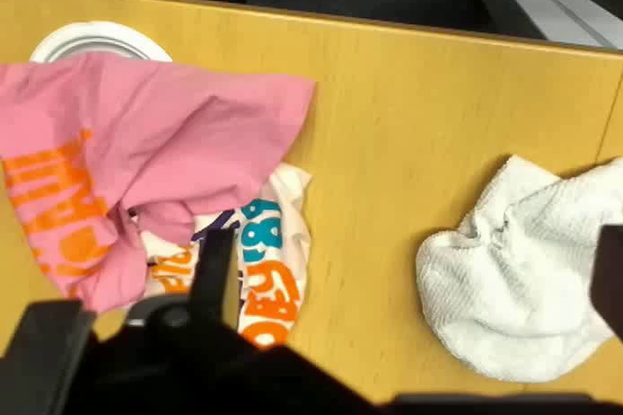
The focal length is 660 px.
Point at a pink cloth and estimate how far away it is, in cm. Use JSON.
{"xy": [212, 119], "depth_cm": 60.6}
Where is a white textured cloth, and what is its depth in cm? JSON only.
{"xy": [527, 291], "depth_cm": 59.9}
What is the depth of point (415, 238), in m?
0.655
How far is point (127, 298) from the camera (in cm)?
67.9
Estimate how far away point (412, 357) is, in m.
0.715
